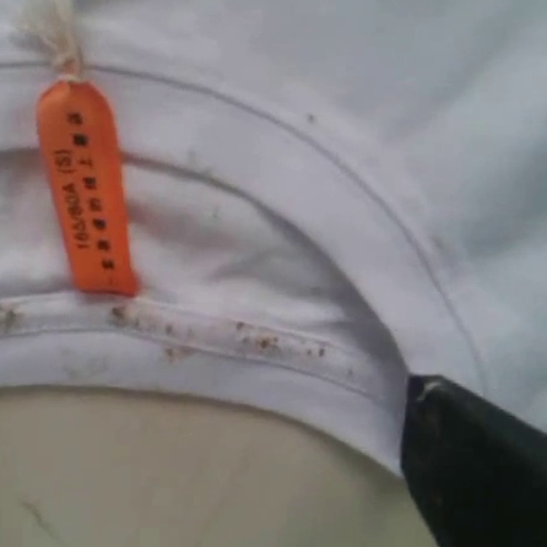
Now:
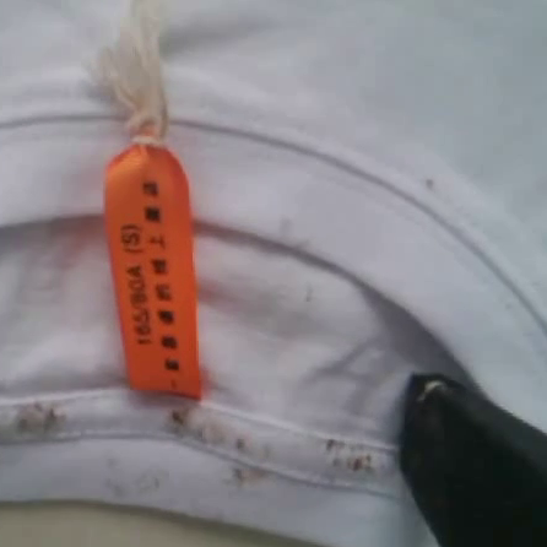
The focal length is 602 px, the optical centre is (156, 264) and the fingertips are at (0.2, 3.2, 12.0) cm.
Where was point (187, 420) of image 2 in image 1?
[125, 313]
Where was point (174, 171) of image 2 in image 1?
[95, 103]
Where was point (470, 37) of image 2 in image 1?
out of view
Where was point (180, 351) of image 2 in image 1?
[114, 252]
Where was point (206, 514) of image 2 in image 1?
[147, 387]
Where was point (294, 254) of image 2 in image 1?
[204, 180]
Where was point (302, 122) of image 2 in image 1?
[202, 66]
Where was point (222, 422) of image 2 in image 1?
[153, 313]
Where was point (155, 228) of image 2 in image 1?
[83, 151]
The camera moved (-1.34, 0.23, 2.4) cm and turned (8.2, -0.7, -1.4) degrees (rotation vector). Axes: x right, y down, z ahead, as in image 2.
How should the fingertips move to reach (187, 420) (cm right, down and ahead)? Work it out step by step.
In image 1: (125, 313)
Lens distortion: small
With the camera's turn undone = (125, 313) rotated by (-8.2, 0.7, 1.4) degrees = (129, 401)
Shift in x = 129 - 187 = -58 px
Pixels from centre = 129 - 156 = -27 px
Depth = (focal length × move right - pixels from centre × move ahead) / shift = (602 × (-1.34) - (-27) × 2.4) / (-58) = (-806.68 - (-64.8)) / (-58) = -741.88 / (-58) = 12.8 cm
Right of the camera = (x - centre x) × depth / focal length = (187 - 156) × 12.8 / 602 = 0.7 cm
Down from the camera = (y - centre y) × depth / focal length = (420 - 264) × 12.8 / 602 = 3.3 cm
Offset = (right, down, depth) - fingertips = (0.7, 3.3, 12.8) - (0.2, 3.2, 12.0) = (0.5, 0.1, 0.8) cm
Would closing now pinch that exact spot? maybe
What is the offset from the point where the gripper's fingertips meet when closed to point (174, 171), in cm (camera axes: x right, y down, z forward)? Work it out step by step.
In image 1: (95, 103)
Lens distortion: small
With the camera's turn undone = (95, 103) rotated by (-8.2, 0.7, 1.4) degrees = (107, 191)
Shift in x = 107 - 174 = -67 px
Pixels from centre = 107 - 156 = -49 px
Depth = (focal length × move right - pixels from centre × move ahead) / shift = (602 × (-1.34) - (-49) × 2.4) / (-67) = (-806.68 - (-117.6)) / (-67) = -689.08 / (-67) = 10.3 cm
Right of the camera = (x - centre x) × depth / focal length = (174 - 156) × 10.3 / 602 = 0.3 cm
Down from the camera = (y - centre y) × depth / focal length = (171 - 264) × 10.3 / 602 = -1.6 cm
Offset = (right, down, depth) - fingertips = (0.3, -1.6, 10.3) - (0.2, 3.2, 12.0) = (0.1, -4.8, -1.7) cm
Would closing now pinch that exact spot? no
